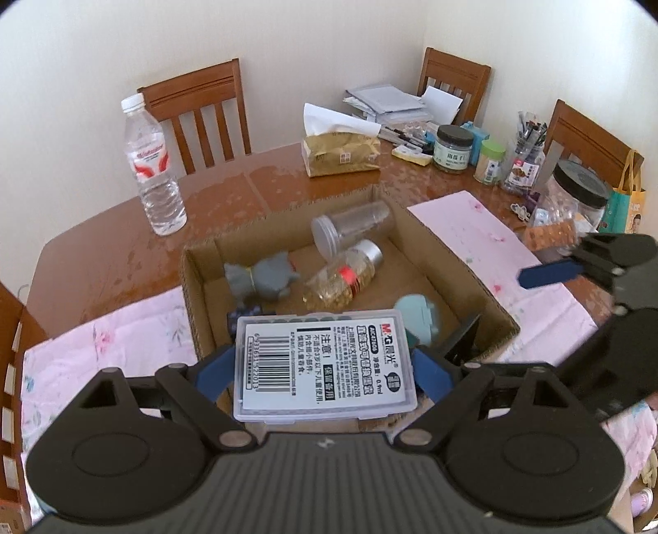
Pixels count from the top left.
The longest measurement of the white barcode label @ (x=332, y=364) is around 7.5 cm.
Comparing how far the cardboard box @ (x=419, y=264) and the white barcode label @ (x=332, y=364) are from the camera, the farther is the cardboard box.
The real-world distance between the cardboard box @ (x=419, y=264) and the white barcode label @ (x=332, y=364) is approximately 23.6 cm.
